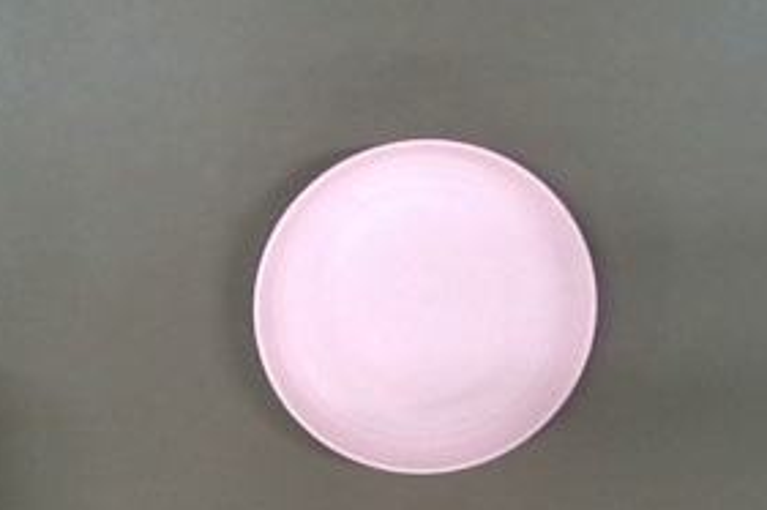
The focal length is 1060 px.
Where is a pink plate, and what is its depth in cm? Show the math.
Location: (424, 315)
Edge pixels: (305, 427), (544, 188)
Span in the image = √((544 - 305)² + (427 - 188)²) = 338 px
Actual span ≈ 19.8 cm
Distance from the camera = focal length × actual span / span in the image = 1060 × 19.8 / 338 = 62.1 cm
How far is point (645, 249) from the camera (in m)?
0.63
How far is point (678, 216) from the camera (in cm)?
63.0
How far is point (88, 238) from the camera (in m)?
0.63
